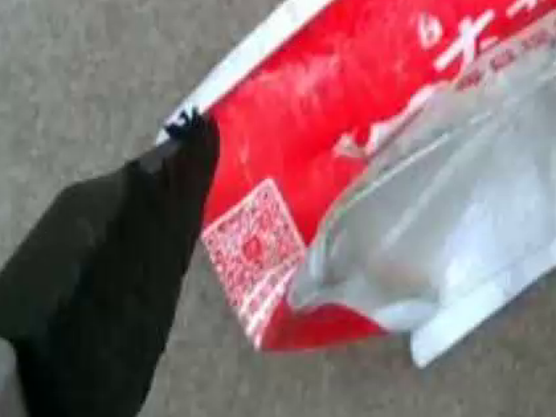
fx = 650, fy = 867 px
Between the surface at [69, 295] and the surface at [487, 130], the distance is twelve centimetres.
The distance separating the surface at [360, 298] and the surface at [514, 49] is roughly seven centimetres.
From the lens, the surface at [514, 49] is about seventeen centimetres away.
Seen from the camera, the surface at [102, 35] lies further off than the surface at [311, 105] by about five centimetres.
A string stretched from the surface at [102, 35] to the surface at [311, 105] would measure nine centimetres.
